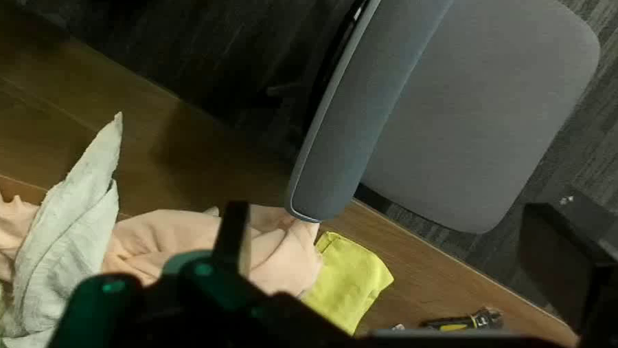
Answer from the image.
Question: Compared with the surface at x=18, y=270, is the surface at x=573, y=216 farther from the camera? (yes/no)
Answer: yes

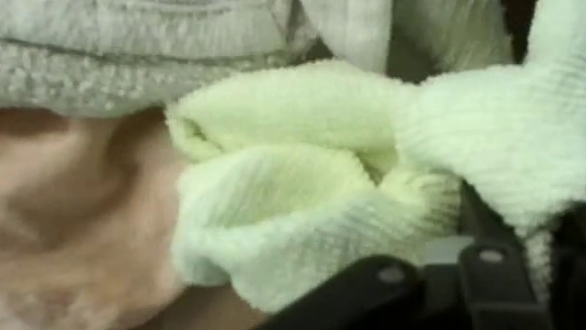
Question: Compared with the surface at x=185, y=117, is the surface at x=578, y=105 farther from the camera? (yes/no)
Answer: no

